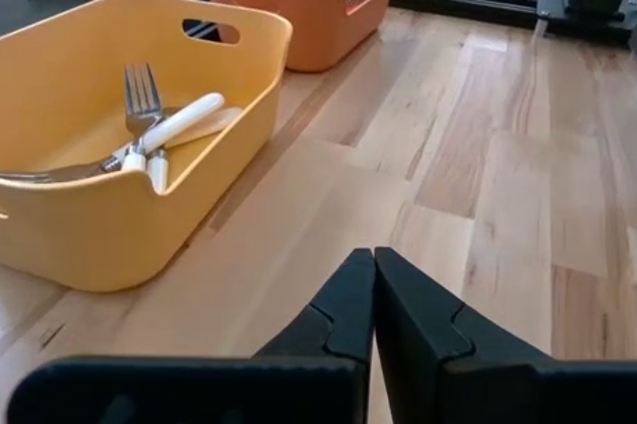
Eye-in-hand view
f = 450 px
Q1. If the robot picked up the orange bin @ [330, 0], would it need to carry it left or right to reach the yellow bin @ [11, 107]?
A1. left

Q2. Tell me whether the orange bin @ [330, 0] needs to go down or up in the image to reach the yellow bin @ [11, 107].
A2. down

